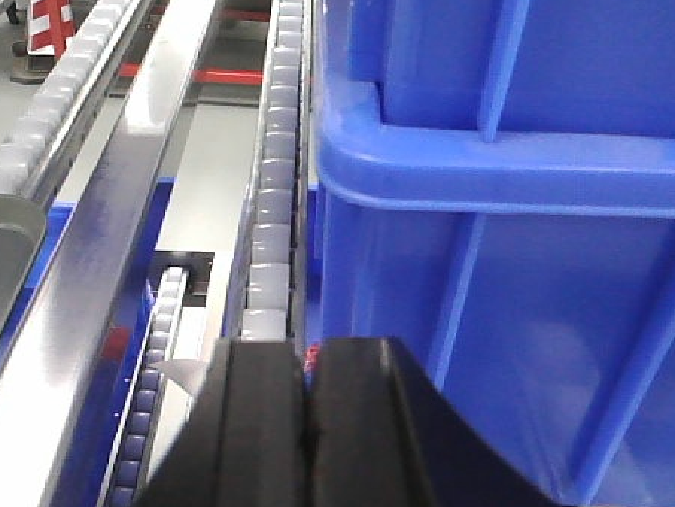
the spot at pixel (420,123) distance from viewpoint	21.3 cm.
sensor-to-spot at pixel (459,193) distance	20.1 cm.
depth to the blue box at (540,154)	20.4 cm.
